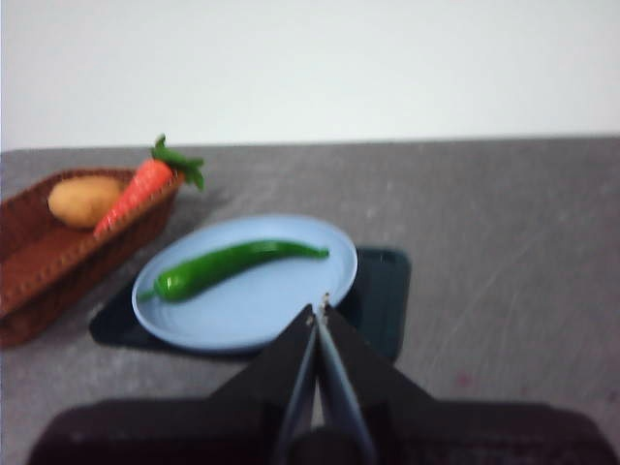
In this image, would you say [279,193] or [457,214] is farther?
[279,193]

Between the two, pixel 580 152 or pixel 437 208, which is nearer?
pixel 437 208

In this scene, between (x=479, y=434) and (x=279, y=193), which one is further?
(x=279, y=193)

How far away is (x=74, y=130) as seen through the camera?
85.8 cm

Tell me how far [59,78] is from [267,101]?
0.396 m

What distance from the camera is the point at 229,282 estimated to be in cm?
41.8

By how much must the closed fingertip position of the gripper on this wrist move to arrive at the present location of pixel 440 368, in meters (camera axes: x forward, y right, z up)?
(0.189, 0.086, -0.069)

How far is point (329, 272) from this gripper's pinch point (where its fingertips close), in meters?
0.289

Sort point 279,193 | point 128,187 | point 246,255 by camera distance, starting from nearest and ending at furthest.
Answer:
point 246,255, point 128,187, point 279,193

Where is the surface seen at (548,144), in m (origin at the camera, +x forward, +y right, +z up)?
(0.659, 0.346, 0.130)

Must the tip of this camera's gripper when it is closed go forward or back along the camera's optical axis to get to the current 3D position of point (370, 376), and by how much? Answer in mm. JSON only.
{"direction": "back", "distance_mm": 36}

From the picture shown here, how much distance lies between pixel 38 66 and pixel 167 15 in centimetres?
28.5

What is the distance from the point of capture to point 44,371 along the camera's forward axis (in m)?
0.346

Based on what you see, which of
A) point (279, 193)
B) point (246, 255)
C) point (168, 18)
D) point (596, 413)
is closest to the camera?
point (596, 413)

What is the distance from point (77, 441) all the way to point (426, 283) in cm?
37.0

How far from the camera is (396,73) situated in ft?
2.261

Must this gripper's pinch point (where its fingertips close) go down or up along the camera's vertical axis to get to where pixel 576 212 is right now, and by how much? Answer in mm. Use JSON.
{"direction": "up", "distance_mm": 50}

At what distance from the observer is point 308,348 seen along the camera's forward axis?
103mm

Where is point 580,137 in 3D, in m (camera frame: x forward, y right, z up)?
(0.668, 0.400, 0.143)

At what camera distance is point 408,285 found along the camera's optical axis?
0.397 metres

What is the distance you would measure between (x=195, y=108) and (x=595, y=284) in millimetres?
671

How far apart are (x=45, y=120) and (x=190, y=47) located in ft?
1.167

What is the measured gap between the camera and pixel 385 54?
67.9cm

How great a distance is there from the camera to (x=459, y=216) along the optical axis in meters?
0.497

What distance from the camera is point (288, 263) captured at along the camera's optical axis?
433mm

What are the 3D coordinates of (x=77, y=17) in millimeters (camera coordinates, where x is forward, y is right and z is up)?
(743, -407, 362)

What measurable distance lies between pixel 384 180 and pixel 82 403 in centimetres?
43.7
